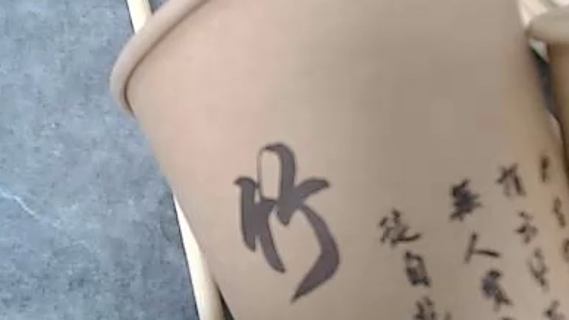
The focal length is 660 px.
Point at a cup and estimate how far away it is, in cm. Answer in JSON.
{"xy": [335, 97], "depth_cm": 9.0}
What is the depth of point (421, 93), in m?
0.091
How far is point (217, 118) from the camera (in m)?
0.098
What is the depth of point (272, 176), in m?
0.096
